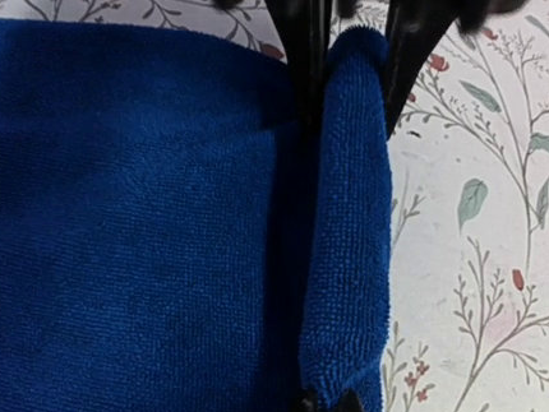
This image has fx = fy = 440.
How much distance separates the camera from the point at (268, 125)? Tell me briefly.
I'd estimate 13.6 centimeters.
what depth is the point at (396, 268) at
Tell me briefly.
Around 13.5 centimeters.
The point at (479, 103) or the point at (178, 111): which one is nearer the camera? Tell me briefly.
The point at (178, 111) is closer.
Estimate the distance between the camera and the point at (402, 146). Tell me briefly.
Approximately 15.8 centimeters.
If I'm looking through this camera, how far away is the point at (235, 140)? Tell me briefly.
I'd estimate 12.8 centimeters.
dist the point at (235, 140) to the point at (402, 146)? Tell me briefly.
It's about 6.7 centimeters.
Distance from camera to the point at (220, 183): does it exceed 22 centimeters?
no
